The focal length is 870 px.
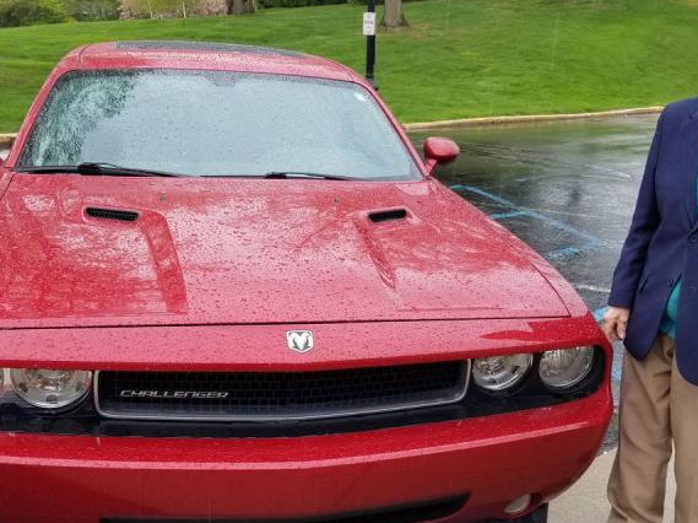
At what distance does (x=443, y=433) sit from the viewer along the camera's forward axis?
2307 mm

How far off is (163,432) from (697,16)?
37.6 m

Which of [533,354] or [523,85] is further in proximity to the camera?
[523,85]

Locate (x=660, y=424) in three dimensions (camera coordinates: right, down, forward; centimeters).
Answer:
(100, 52, 278)

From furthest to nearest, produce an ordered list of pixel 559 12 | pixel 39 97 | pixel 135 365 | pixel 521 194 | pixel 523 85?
pixel 559 12 → pixel 523 85 → pixel 521 194 → pixel 39 97 → pixel 135 365

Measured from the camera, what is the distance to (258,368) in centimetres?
213

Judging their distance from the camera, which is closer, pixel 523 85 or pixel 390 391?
pixel 390 391

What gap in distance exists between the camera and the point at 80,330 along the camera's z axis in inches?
84.7

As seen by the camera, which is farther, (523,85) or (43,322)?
(523,85)

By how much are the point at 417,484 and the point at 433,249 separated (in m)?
0.83

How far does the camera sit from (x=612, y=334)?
2.78 m

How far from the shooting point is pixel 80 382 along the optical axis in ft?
7.11

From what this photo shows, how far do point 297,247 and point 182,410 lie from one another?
69 cm

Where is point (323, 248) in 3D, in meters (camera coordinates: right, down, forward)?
(-0.08, -0.04, 2.69)

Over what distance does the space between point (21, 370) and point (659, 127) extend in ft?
6.44

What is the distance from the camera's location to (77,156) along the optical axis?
138 inches

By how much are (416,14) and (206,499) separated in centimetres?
3399

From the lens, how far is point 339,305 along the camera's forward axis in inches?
92.3

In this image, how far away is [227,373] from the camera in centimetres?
224

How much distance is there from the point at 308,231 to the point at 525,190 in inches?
308

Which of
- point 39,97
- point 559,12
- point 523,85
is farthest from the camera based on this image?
point 559,12

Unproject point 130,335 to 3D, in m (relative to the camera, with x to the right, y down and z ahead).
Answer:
(-0.54, 0.18, 2.15)

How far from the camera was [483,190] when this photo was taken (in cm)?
1020
